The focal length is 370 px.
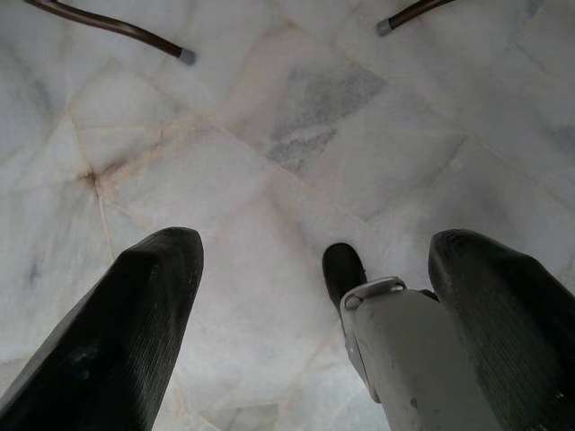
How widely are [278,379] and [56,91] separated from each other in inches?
28.02

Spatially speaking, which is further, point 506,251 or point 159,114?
point 159,114

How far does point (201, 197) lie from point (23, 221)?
0.362m

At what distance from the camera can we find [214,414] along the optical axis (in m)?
0.662

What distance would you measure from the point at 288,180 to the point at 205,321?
0.302m

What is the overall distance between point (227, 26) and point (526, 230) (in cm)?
68.4

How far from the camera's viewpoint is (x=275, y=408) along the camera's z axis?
656 millimetres

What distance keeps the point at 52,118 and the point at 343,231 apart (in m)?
0.618

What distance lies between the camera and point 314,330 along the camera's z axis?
66.2cm

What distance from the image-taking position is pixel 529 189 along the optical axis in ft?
2.183

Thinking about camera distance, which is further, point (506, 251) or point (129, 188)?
point (129, 188)

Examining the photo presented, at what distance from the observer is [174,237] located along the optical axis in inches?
3.43

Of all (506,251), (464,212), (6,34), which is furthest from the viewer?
(6,34)

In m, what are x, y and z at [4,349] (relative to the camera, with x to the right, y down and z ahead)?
(-0.556, 0.253, 0.702)

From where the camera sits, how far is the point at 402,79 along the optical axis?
686 mm

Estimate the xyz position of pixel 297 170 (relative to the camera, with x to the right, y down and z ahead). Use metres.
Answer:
(0.010, -0.090, 0.683)

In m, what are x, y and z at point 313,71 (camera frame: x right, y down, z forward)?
(0.040, -0.281, 0.695)

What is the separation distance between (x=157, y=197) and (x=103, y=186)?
11.2 centimetres

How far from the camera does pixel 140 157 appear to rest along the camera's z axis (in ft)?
2.310

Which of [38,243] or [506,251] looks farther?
[38,243]

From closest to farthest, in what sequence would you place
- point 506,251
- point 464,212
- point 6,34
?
point 506,251, point 464,212, point 6,34

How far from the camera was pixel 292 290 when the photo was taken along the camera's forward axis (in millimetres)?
669

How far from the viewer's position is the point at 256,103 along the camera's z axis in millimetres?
696
